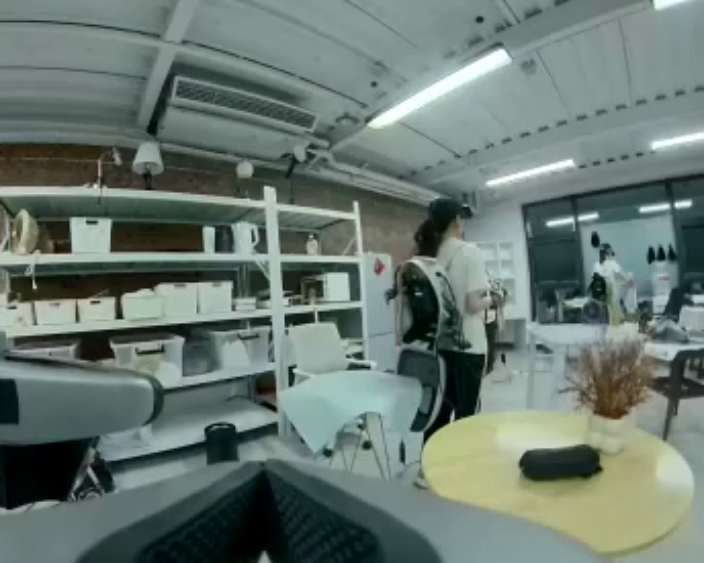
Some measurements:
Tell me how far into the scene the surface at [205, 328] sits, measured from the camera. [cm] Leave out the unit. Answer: 215.3
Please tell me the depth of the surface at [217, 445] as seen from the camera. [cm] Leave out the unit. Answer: 169.8
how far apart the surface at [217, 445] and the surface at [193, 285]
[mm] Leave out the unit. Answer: 1092
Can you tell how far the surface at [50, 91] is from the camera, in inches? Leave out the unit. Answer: 57.8
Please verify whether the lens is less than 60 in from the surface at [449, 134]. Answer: no
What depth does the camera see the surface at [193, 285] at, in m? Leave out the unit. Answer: 1.863
